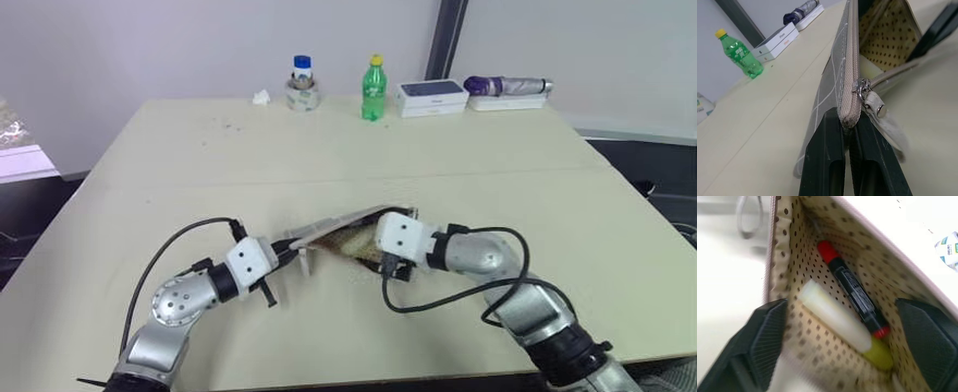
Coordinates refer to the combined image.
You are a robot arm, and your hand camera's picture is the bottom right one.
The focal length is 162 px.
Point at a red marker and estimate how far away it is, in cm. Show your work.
Position in the image: (854, 291)
Endpoints: (822, 240), (884, 336)
Size in pixels = sqrt((884 - 822)**2 + (336 - 240)**2) = 114 px
Actual size ~ 9.9 cm
Depth = focal length * actual size / size in pixels = 162 * 9.9 / 114 = 14.1 cm
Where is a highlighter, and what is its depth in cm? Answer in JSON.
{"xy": [833, 318], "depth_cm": 13.0}
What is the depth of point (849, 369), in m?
0.116
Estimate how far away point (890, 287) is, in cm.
10.8
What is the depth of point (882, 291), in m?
0.122
